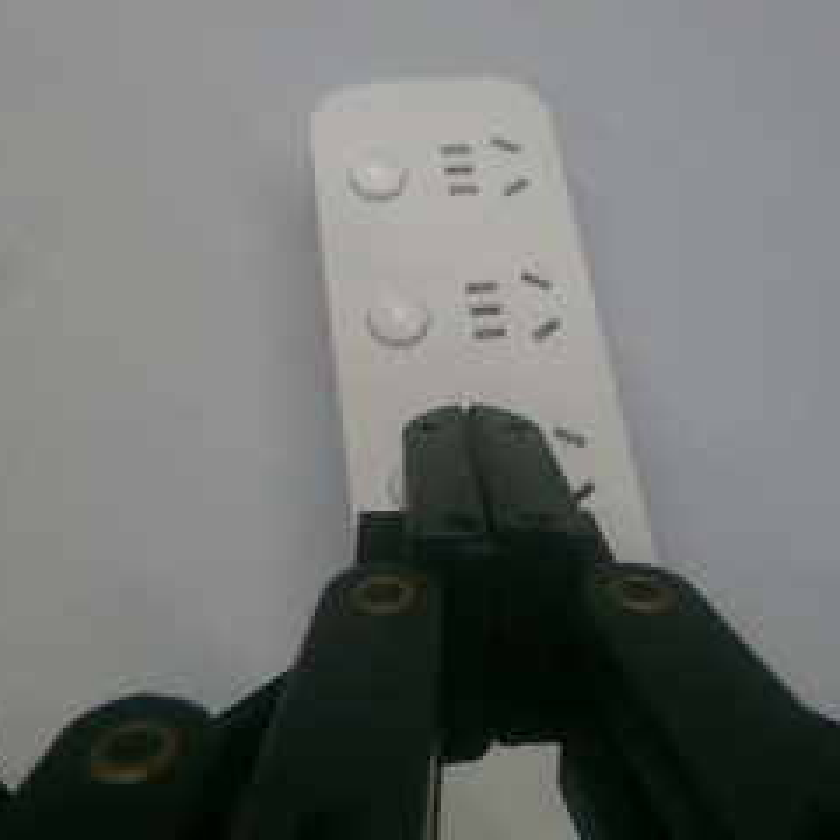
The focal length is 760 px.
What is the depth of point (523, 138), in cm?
20.5
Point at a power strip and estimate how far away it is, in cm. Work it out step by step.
Pixel: (453, 260)
Edges: (333, 344), (597, 313)
Apparent span = √((597 − 333)² + (344 − 313)²) = 266 px
Physical span ≈ 6.6 cm
Distance from the camera = focal length × physical span / apparent span = 760 × 6.6 / 266 = 18.9 cm
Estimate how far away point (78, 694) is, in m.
0.185
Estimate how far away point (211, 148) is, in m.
0.238
